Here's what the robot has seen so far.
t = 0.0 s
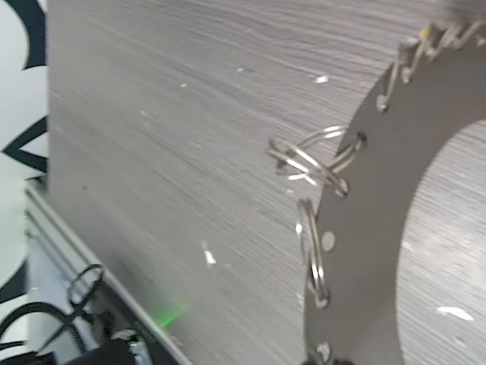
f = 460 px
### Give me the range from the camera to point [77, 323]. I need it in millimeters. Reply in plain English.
It's 596 mm away.

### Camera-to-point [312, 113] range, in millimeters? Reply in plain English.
Approximately 268 mm.

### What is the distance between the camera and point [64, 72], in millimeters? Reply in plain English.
It's roughly 532 mm from the lens.

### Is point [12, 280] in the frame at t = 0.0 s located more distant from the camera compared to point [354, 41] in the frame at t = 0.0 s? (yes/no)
Yes

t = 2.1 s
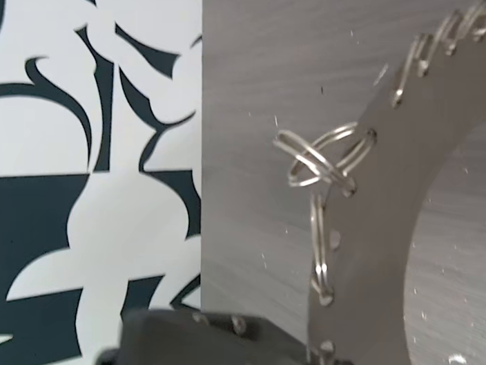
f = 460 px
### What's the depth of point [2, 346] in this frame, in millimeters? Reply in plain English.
It's about 765 mm away.

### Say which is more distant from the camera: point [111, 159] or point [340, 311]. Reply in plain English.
Point [111, 159] is more distant.

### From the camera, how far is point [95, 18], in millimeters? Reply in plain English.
Roughly 756 mm.

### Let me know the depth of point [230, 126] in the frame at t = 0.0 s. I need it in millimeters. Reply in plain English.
About 331 mm from the camera.

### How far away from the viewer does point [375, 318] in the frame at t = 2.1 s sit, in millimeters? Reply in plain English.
Its depth is about 108 mm.

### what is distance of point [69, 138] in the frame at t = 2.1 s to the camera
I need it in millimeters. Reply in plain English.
About 764 mm.

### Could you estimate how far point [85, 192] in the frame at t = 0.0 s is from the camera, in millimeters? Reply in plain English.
I'd say 546 mm.

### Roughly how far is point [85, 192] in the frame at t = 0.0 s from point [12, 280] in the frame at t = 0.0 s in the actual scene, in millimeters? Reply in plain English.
270 mm or so.

